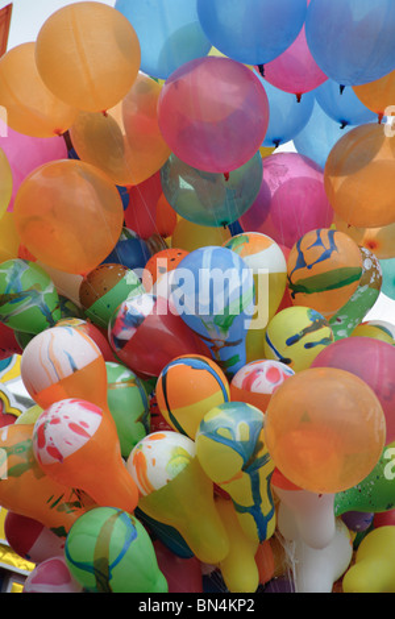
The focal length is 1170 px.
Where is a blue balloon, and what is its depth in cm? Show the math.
Pixel: (342, 104)
Edges: (316, 88), (371, 121)
Size in the image = √((371 - 316)² + (121 - 88)²) = 64 px
Physical size ≈ 18.2 cm
Depth = focal length × physical size / size in the image = 1170 × 18.2 / 64 = 332.7 cm
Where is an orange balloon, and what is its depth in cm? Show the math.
Pixel: (324, 430)
Edges: (311, 369), (339, 491)
Size in the image = √((339 - 311)² + (491 - 369)²) = 125 px
Physical size ≈ 26.9 cm
Depth = focal length × physical size / size in the image = 1170 × 26.9 / 125 = 251.8 cm
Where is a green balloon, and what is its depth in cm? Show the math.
Pixel: (112, 553)
Edges: (71, 527), (167, 590)
Size in the image = √((167 - 71)² + (590 - 527)²) = 115 px
Physical size ≈ 24.9 cm
Depth = focal length × physical size / size in the image = 1170 × 24.9 / 115 = 253.3 cm
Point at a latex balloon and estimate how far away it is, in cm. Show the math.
Pixel: (240, 464)
Edges: (220, 404), (263, 539)
Size in the image = √((263 - 220)² + (539 - 404)²) = 142 px
Physical size ≈ 32.1 cm
Depth = focal length × physical size / size in the image = 1170 × 32.1 / 142 = 264.5 cm
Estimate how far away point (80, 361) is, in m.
2.771
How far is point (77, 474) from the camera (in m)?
2.647
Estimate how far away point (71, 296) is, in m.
3.276
